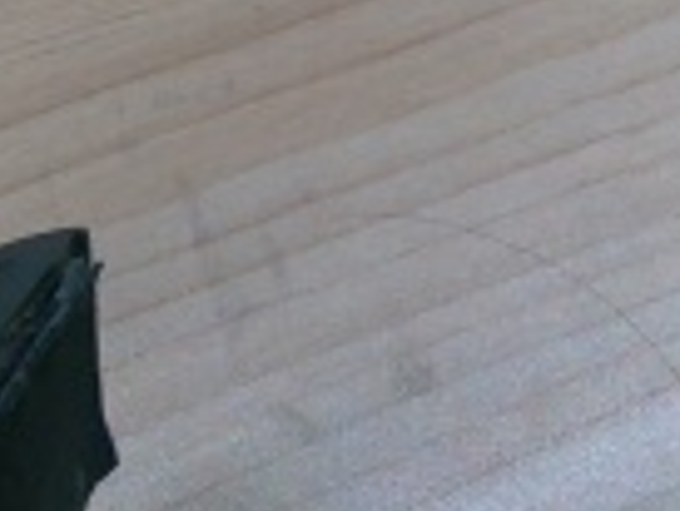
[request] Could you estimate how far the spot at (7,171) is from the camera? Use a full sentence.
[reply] The range from the camera to the spot at (7,171) is 16.0 cm.
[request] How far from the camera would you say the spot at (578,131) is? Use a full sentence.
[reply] The spot at (578,131) sits 15.7 cm from the camera.
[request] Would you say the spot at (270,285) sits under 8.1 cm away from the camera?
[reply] No
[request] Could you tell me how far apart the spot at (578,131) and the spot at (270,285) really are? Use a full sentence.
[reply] The segment joining the spot at (578,131) and the spot at (270,285) has a length of 5.0 cm.
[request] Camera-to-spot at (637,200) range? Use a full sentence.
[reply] The range from the camera to the spot at (637,200) is 15.2 cm.
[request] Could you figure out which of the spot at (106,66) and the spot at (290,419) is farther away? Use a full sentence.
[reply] As for the spot at (106,66) and the spot at (290,419), the farther away is the spot at (106,66).
